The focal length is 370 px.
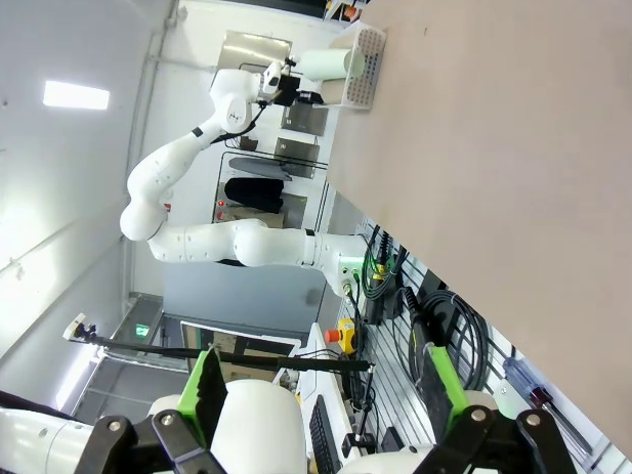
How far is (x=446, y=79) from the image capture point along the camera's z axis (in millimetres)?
472

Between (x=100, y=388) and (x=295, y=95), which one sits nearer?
(x=295, y=95)

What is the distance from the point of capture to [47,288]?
2.313 m

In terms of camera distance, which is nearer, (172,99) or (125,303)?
(172,99)

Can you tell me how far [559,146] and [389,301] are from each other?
64.1 cm

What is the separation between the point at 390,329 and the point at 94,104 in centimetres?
297.2

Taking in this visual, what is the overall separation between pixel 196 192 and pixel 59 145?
200.1 cm

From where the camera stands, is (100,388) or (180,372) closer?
(100,388)

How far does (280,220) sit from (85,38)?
9.323ft

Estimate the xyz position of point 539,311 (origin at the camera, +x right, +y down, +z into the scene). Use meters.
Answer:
(0.182, 0.060, 0.261)

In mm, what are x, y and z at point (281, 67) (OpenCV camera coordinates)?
(-93, -452, 916)

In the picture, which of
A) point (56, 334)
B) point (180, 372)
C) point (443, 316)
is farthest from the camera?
point (180, 372)

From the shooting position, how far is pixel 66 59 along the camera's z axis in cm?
193.0

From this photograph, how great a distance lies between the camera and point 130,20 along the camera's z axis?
2.685 m

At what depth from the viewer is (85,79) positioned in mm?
2295

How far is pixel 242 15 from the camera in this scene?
369.4 cm

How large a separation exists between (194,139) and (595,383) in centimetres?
104.6

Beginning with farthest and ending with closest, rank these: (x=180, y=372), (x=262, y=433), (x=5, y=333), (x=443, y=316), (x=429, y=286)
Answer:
(x=180, y=372)
(x=5, y=333)
(x=429, y=286)
(x=443, y=316)
(x=262, y=433)

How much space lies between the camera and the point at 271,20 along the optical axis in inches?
147.96

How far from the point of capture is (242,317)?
4217mm

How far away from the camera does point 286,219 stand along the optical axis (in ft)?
14.395

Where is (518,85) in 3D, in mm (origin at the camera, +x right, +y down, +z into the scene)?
(204, -155, 316)

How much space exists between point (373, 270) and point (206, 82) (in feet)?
12.075
